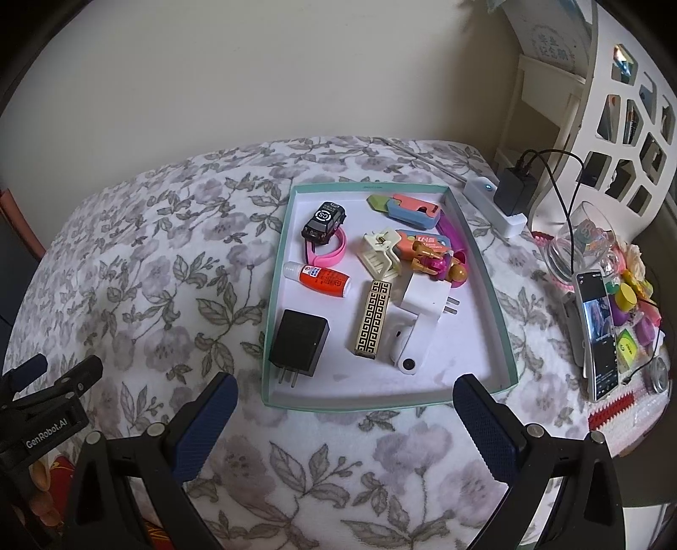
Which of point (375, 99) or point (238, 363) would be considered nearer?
point (238, 363)

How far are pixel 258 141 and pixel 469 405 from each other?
2.089 ft

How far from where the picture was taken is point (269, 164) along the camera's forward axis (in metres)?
0.431

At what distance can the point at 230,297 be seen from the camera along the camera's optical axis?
0.284 m

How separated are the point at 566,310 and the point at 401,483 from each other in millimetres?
301

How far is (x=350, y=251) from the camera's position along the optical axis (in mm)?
309

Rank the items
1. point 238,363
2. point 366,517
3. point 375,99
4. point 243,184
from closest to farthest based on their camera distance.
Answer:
point 366,517 < point 238,363 < point 243,184 < point 375,99

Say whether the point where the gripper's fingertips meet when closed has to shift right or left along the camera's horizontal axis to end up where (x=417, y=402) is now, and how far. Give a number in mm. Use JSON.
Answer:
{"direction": "right", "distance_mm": 66}

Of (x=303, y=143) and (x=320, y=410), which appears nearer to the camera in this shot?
(x=320, y=410)

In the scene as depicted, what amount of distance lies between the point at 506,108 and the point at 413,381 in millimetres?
636

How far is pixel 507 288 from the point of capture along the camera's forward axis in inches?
10.93

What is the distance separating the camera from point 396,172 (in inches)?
16.01

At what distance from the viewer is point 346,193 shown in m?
0.355

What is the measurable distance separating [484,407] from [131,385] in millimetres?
343

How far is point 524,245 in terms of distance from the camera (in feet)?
1.044

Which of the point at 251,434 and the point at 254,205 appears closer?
the point at 251,434

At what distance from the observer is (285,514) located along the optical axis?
164mm

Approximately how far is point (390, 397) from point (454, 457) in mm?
85

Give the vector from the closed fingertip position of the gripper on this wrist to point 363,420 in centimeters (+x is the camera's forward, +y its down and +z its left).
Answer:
(8.2, 7.1, -1.6)

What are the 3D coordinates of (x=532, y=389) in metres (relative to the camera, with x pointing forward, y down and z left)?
(0.211, 0.097, -0.202)

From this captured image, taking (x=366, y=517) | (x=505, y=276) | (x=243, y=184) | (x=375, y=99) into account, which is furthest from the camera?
(x=375, y=99)

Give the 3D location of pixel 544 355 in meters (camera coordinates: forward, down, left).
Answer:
(0.229, 0.066, -0.231)

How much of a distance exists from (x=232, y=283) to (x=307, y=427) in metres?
0.187

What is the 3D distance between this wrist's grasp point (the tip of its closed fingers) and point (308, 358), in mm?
92

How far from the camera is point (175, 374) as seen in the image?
23.4cm

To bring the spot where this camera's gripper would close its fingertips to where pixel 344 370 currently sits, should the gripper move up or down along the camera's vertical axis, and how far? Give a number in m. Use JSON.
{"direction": "down", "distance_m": 0.030}

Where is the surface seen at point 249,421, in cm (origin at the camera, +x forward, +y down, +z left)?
(21.1, 11.4, 8.6)
